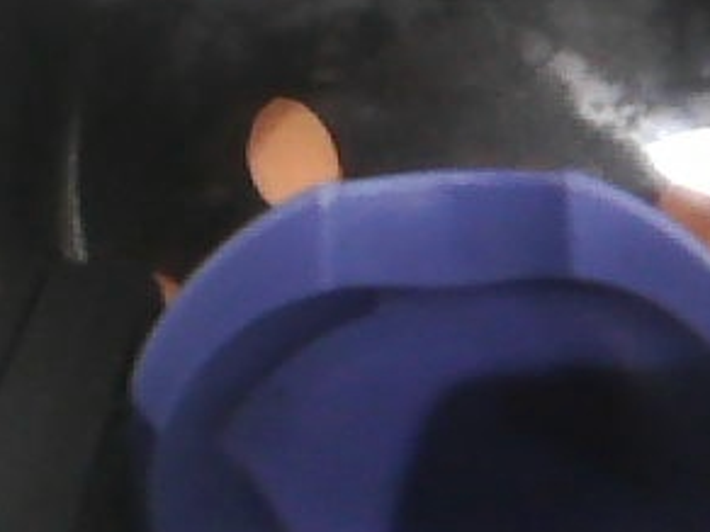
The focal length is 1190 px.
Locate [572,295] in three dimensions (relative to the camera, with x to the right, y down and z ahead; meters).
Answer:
(0.017, 0.002, 0.093)

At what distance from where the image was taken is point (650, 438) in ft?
0.319

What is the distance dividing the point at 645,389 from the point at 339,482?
0.026 metres

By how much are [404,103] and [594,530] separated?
0.152 metres

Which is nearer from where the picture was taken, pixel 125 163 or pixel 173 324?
pixel 173 324

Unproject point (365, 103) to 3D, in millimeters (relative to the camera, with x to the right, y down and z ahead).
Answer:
(2, -33, 241)

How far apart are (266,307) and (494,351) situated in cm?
1.8

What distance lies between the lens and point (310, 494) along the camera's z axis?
10.2 centimetres

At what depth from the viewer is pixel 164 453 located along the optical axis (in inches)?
3.89

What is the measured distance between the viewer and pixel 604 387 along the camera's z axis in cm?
9.6

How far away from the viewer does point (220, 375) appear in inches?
3.80

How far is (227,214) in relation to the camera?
0.817ft

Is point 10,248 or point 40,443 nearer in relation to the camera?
point 40,443

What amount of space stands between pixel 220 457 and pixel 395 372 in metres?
0.016

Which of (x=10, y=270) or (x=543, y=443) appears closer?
(x=543, y=443)

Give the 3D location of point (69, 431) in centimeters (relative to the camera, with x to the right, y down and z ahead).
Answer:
(-2.1, 1.2, 9.5)

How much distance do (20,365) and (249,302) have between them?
0.021 m

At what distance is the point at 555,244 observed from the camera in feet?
0.298

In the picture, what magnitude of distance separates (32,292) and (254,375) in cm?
2.4

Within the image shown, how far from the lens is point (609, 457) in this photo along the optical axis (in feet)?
0.322

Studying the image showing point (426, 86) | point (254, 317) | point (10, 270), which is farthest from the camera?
point (426, 86)

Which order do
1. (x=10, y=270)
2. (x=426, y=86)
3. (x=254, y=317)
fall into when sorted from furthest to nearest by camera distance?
(x=426, y=86) > (x=10, y=270) > (x=254, y=317)

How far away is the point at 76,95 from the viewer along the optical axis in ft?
0.775
